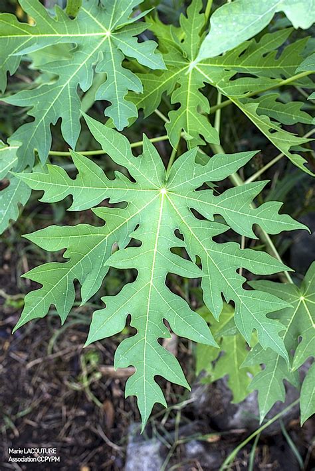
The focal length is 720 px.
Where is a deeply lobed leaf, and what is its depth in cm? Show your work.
Position in the image: (157, 255)
Opposite edges: (18, 175), (287, 355)
Size in the image = sqrt((287 - 18)^2 + (355 - 175)^2) = 324 px
True size ≈ 43.4 cm
Depth = focal length * true size / size in the image = 720 * 43.4 / 324 = 96.4 cm
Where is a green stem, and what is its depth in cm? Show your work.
Position in the image: (260, 230)
Opposite edges: (214, 144), (290, 282)
Size in the image = sqrt((290 - 214)^2 + (282 - 144)^2) = 158 px
True size ≈ 25.4 cm
Depth = focal length * true size / size in the image = 720 * 25.4 / 158 = 115.7 cm
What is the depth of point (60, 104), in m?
1.02
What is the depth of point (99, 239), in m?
0.97
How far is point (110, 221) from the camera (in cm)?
97.2
